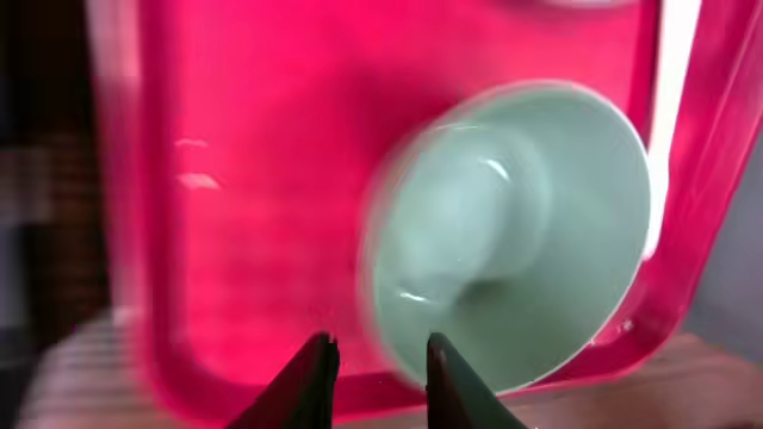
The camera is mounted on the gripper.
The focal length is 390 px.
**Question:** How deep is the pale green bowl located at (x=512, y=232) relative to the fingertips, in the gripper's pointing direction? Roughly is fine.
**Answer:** Something like 9 cm.

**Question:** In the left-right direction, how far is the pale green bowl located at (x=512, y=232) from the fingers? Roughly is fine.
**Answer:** 6 cm right to line up with the pale green bowl located at (x=512, y=232).

